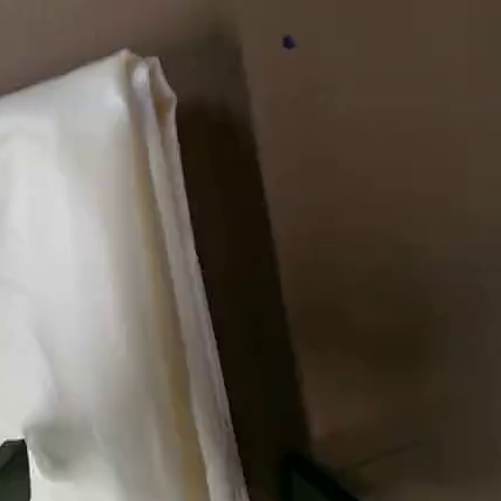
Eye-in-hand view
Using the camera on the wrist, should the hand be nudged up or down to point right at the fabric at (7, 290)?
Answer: In the picture, up.
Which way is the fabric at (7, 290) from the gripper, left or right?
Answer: Looks like left.
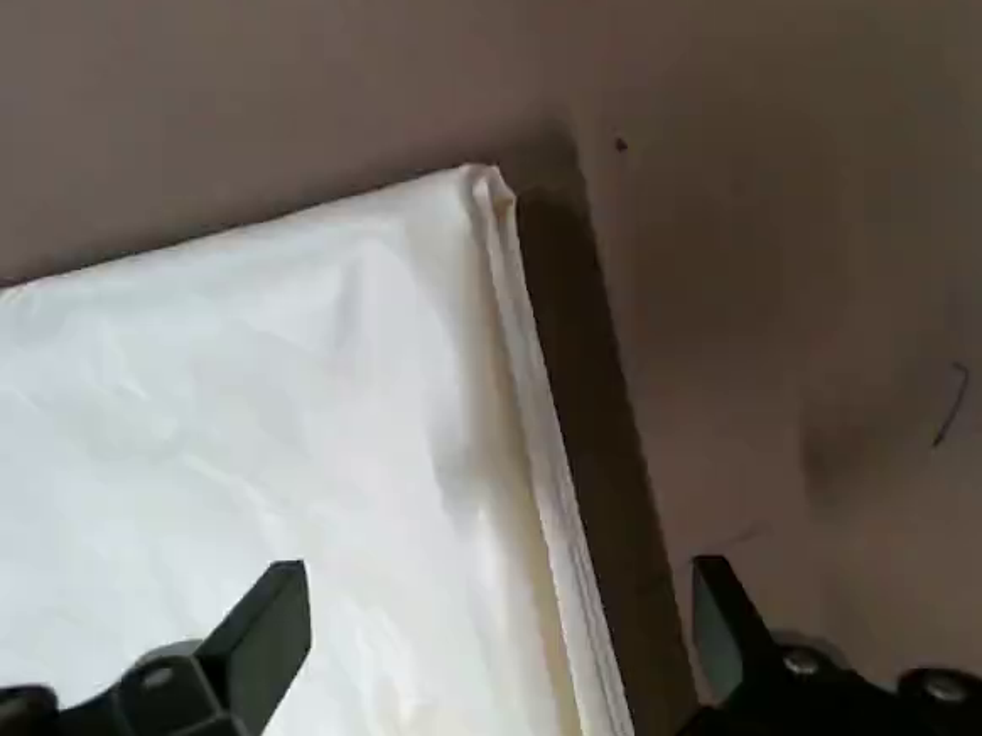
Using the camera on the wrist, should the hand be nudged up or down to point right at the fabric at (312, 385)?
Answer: In the picture, up.
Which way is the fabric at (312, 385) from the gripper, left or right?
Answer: Looks like left.
